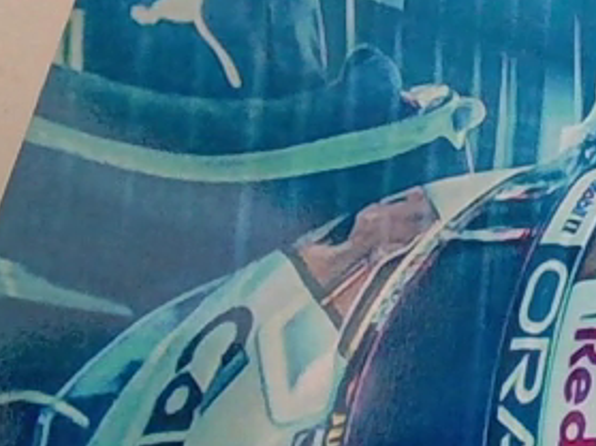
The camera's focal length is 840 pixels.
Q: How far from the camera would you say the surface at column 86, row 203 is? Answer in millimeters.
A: about 107 mm
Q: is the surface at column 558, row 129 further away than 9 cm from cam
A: yes
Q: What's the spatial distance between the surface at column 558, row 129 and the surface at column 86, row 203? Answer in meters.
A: about 0.091 m
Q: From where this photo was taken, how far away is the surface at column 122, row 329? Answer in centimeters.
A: about 11.0 cm
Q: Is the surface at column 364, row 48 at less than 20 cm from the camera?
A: yes
